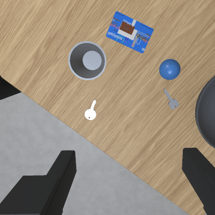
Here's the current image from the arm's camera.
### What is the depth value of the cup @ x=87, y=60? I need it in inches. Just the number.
17.2

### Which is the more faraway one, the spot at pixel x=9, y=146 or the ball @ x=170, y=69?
spot at pixel x=9, y=146

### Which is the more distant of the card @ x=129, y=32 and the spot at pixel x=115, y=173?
spot at pixel x=115, y=173

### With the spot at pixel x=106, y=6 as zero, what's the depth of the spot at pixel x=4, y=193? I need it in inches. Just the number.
42.4

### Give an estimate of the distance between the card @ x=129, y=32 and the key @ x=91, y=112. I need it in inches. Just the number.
7.4

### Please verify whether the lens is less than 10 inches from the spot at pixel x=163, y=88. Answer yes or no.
No.

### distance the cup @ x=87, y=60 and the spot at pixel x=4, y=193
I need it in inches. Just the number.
56.8

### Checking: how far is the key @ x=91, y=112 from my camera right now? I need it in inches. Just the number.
18.3

